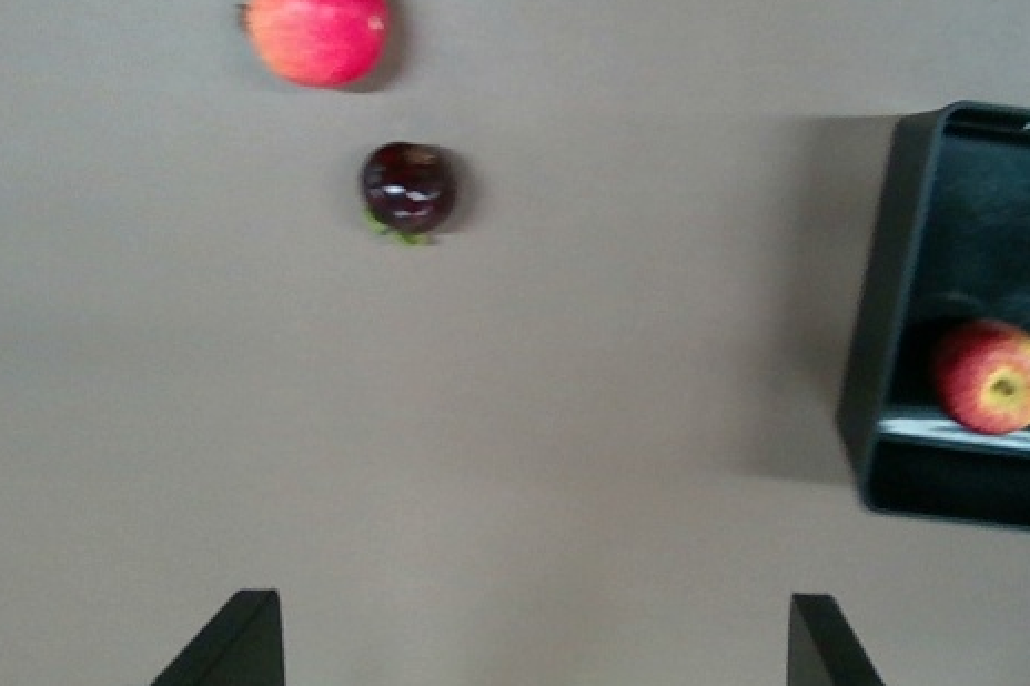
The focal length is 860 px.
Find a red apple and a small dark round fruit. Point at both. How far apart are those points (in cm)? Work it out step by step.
Red apple: at (993, 371), depth ≈ 52.4 cm
Small dark round fruit: at (407, 176), depth ≈ 52.5 cm
Difference across the image ≈ 37.7 cm
Depth difference = 52.5 - 52.4 = 0.1 cm
Straight-line distance = √(difference across the image² + depth difference²) = √(37.7² + 0.1²) = 37.7 cm
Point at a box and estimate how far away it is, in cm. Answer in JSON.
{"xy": [1013, 216], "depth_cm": 56.4}
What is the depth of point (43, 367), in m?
0.621
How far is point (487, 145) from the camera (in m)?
0.568
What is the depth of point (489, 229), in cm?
58.3
